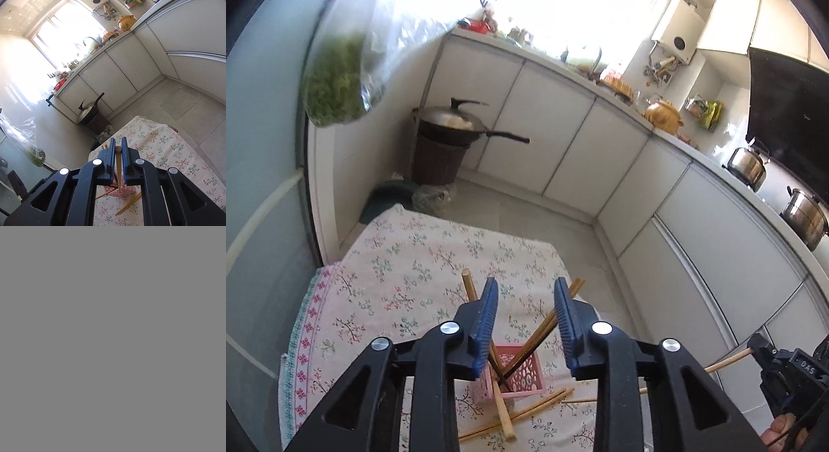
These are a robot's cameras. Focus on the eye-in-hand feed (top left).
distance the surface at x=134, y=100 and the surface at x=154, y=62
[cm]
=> About 56.7 centimetres.
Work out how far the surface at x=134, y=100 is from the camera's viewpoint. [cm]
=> About 138.1 centimetres.
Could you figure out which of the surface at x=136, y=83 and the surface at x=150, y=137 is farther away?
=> The surface at x=136, y=83.
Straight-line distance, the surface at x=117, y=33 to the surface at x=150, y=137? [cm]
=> About 133.3 centimetres.
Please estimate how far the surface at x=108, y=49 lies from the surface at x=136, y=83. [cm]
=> About 53.6 centimetres.
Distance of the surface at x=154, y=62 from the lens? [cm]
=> About 115.0 centimetres.
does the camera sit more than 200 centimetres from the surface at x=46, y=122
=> No.
